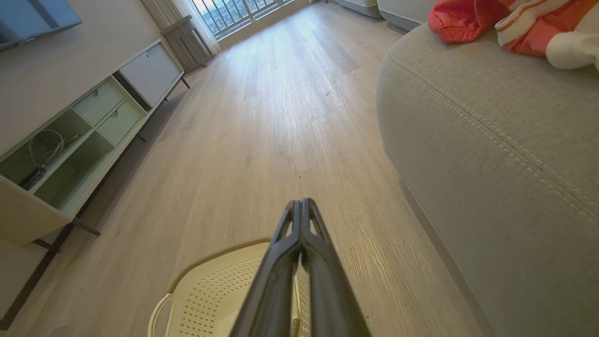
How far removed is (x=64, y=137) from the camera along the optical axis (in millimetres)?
1256

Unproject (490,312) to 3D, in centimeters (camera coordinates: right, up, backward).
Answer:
(24.0, -18.1, -27.9)

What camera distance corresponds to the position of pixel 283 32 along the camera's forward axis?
8.566 ft

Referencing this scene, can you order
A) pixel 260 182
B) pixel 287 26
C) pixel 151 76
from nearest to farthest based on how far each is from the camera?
1. pixel 260 182
2. pixel 151 76
3. pixel 287 26

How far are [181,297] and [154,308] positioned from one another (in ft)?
0.95

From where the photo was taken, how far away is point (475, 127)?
0.733 ft

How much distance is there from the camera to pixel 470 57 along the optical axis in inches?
10.35

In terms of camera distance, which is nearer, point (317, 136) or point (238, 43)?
point (317, 136)

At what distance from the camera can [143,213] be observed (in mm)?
1095

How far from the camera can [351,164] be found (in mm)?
744

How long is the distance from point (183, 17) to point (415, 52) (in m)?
3.64

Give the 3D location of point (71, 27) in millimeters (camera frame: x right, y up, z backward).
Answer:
(-1784, 1112, -1722)

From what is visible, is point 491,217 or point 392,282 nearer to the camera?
point 491,217

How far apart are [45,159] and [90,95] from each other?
1.402ft

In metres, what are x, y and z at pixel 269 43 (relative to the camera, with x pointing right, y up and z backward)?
(-0.309, 1.343, -2.473)

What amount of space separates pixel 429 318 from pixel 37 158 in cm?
180.3

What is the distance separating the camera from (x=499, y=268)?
0.23 metres

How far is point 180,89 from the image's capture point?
8.853 feet

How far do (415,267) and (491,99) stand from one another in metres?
0.37

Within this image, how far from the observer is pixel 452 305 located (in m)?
0.40

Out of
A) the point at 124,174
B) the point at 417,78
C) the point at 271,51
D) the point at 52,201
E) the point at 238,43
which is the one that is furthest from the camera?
the point at 238,43

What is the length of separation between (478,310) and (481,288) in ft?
0.50

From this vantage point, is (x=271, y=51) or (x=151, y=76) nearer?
(x=151, y=76)
